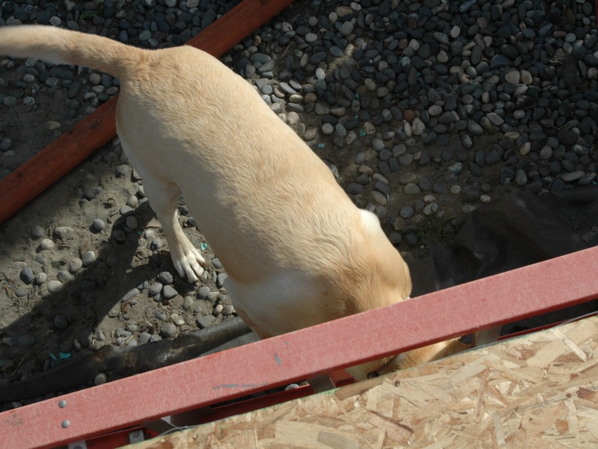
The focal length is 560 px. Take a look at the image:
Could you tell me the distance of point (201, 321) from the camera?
3.27 meters

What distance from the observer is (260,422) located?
1656 millimetres

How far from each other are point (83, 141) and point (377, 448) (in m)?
2.79

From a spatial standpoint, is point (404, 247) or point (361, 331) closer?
point (361, 331)

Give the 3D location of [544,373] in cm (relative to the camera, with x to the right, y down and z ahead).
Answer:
(72, 44, 165)

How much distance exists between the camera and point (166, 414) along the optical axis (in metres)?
1.63

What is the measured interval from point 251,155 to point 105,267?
5.00 feet

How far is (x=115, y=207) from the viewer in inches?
142

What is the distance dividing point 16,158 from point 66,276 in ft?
3.11

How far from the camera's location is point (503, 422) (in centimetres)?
160

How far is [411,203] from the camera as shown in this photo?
348cm

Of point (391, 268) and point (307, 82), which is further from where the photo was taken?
point (307, 82)

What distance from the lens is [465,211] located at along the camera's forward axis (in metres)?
3.41

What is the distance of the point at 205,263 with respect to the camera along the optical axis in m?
3.42

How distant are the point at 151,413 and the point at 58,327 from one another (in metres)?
1.94

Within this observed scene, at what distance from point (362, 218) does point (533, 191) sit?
1440 millimetres

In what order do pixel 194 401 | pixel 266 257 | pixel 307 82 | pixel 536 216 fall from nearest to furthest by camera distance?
pixel 194 401 → pixel 266 257 → pixel 536 216 → pixel 307 82

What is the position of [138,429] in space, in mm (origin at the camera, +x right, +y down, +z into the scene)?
(-571, 726, 1965)

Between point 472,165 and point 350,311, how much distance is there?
166 cm

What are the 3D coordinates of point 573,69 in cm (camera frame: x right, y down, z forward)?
(176, -99, 362)

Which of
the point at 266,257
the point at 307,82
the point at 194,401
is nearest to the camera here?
the point at 194,401

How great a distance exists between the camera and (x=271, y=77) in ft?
12.7

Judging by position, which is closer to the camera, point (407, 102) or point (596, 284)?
point (596, 284)
